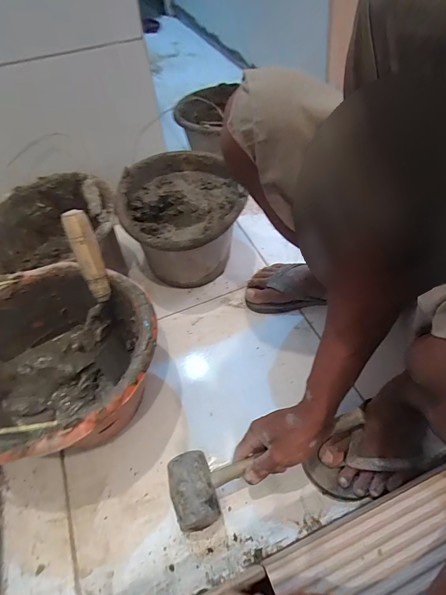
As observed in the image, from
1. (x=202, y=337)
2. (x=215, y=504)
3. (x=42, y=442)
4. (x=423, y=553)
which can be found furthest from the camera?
(x=202, y=337)

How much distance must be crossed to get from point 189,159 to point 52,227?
34.9 centimetres

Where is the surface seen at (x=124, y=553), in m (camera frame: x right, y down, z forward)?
(-0.137, 0.359, 0.460)

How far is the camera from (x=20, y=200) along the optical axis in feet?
2.23

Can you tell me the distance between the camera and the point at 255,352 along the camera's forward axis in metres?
0.64

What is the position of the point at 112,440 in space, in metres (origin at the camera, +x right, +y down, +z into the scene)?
(-0.186, 0.239, 0.550)

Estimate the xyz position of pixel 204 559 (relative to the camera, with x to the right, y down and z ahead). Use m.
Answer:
(-0.025, 0.360, 0.451)

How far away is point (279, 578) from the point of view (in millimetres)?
287

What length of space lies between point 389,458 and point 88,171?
0.94 metres

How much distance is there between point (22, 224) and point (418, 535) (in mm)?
819

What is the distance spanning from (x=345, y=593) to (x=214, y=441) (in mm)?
294

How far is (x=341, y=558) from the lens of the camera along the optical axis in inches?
11.53

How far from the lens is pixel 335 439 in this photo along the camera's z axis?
19.41 inches

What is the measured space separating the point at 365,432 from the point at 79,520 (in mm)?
443

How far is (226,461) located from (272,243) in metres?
0.50

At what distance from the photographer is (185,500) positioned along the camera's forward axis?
1.417 ft

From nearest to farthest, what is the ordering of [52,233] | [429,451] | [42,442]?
1. [42,442]
2. [429,451]
3. [52,233]

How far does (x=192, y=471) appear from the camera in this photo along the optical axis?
45.5 centimetres

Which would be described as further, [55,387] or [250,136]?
[55,387]

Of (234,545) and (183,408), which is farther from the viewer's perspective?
(183,408)

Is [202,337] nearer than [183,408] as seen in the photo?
No

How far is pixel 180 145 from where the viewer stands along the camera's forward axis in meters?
1.15

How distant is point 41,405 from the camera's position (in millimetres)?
529
